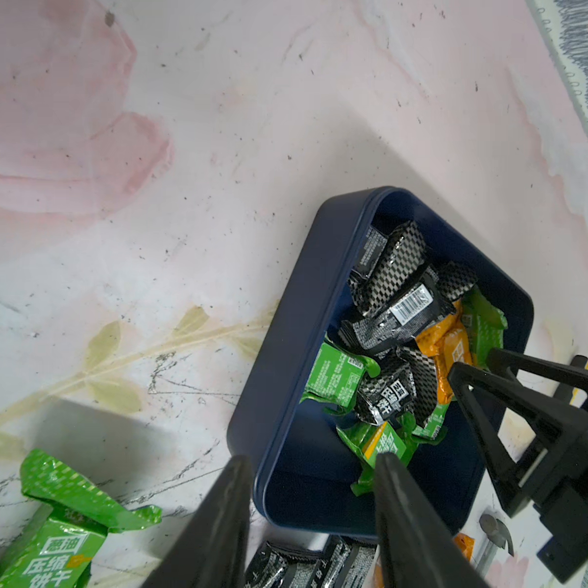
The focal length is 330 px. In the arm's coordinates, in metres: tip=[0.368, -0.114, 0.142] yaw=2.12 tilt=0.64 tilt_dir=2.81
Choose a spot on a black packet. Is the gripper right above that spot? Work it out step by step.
Black packet: at (386, 393)
Going straight down, the gripper lands at: (211, 360)
Error right in the image ≈ 0.120 m
Error up in the image ≈ -0.035 m
Image right, in the arm's axes = (cos(yaw), sin(yaw)) = (cos(2.12), sin(2.12)) = (-0.522, 0.853)
Image up, in the arm's axes = (-sin(yaw), cos(yaw)) = (-0.853, -0.522)
Move = error right × image right + error up × image up = 0.120 × (-0.522, 0.853) + (-0.035) × (-0.853, -0.522) = (-0.033, 0.121) m
Target = tip + move = (0.368, -0.114) + (-0.033, 0.121) = (0.335, 0.007) m
Distance to move = √((-0.033)² + 0.121²) = 0.125 m
Lined up (within 0.02 m)? 0.125 ≥ 0.02, so no
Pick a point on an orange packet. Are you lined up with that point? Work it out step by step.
Orange packet: at (429, 339)
Going straight down, the gripper lands at: (211, 360)
Error right in the image ≈ 0.150 m
Error up in the image ≈ 0.002 m
Image right, in the arm's axes = (cos(yaw), sin(yaw)) = (cos(2.12), sin(2.12)) = (-0.522, 0.853)
Image up, in the arm's axes = (-sin(yaw), cos(yaw)) = (-0.853, -0.522)
Move = error right × image right + error up × image up = 0.150 × (-0.522, 0.853) + 0.002 × (-0.853, -0.522) = (-0.080, 0.127) m
Target = tip + move = (0.368, -0.114) + (-0.080, 0.127) = (0.288, 0.013) m
Distance to move = √((-0.080)² + 0.127²) = 0.150 m
Lined up (within 0.02 m)? 0.150 ≥ 0.02, so no
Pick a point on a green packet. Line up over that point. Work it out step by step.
Green packet: at (481, 317)
Going straight down, the gripper lands at: (211, 360)
Error right in the image ≈ 0.195 m
Error up in the image ≈ 0.016 m
Image right, in the arm's axes = (cos(yaw), sin(yaw)) = (cos(2.12), sin(2.12)) = (-0.522, 0.853)
Image up, in the arm's axes = (-sin(yaw), cos(yaw)) = (-0.853, -0.522)
Move = error right × image right + error up × image up = 0.195 × (-0.522, 0.853) + 0.016 × (-0.853, -0.522) = (-0.115, 0.158) m
Target = tip + move = (0.368, -0.114) + (-0.115, 0.158) = (0.253, 0.044) m
Distance to move = √((-0.115)² + 0.158²) = 0.195 m
Lined up to begin with (within 0.02 m)? 0.195 ≥ 0.02, so no
